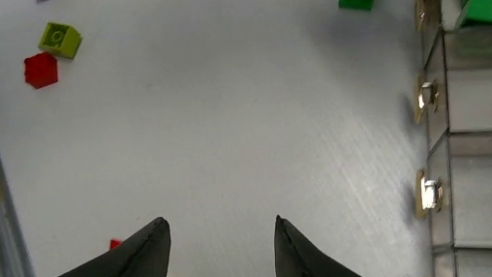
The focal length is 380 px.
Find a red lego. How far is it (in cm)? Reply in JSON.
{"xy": [40, 67], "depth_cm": 44.1}
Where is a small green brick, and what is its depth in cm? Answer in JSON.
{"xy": [483, 10], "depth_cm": 28.6}
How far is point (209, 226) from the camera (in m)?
0.36
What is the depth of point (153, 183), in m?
0.39
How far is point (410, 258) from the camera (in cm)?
30.9
